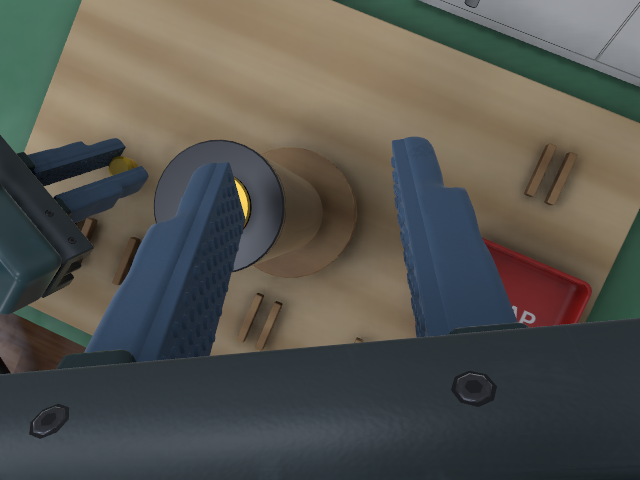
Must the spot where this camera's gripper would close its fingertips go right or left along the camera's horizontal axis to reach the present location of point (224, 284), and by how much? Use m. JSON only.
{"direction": "left", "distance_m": 0.022}

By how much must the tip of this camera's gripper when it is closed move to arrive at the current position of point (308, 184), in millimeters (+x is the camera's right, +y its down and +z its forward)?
(-5, -16, 166)

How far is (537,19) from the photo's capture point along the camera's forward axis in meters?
0.39

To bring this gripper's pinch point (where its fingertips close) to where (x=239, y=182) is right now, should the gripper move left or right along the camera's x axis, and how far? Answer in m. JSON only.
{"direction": "left", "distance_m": 0.028}

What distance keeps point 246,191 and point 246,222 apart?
1.1 centimetres

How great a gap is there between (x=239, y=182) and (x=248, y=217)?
0.043 feet

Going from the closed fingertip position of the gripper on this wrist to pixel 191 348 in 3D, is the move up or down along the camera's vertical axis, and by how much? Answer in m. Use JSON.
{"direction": "down", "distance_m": 0.038}

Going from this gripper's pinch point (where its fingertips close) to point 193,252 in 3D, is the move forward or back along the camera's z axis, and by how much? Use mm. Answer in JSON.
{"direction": "back", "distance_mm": 38}

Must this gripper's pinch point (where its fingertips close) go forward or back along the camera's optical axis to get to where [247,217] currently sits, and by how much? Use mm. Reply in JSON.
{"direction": "forward", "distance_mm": 41}

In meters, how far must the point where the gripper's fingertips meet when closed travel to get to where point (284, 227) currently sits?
0.05

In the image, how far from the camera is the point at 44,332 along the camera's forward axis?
129.3cm

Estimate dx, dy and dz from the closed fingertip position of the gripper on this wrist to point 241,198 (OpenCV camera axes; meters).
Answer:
(-0.027, 0.002, 0.040)

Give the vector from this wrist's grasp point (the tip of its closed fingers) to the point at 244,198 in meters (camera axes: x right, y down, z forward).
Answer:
(-0.026, 0.002, 0.040)

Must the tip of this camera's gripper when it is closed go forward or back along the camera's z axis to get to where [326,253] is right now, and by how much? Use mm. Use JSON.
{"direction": "forward", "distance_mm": 212}

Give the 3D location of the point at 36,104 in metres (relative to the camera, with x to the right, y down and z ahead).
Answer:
(-0.241, -0.115, 0.452)

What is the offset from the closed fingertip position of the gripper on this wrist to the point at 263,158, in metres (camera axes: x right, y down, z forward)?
(-0.019, -0.013, 0.044)

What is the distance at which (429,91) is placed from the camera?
40.1 centimetres

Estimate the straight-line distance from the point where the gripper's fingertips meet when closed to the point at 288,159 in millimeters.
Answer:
216

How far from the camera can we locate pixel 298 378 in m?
0.06
